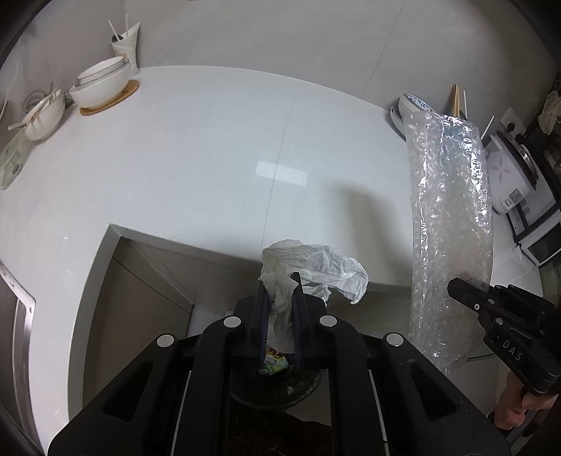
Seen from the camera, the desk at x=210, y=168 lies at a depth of 0.290 m.
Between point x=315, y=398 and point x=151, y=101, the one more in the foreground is point x=151, y=101.
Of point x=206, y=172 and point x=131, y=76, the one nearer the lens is point x=206, y=172.
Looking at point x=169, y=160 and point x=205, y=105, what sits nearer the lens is point x=169, y=160.
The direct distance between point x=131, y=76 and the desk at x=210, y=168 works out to 0.538 m.
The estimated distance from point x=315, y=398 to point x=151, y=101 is 1.285 m.
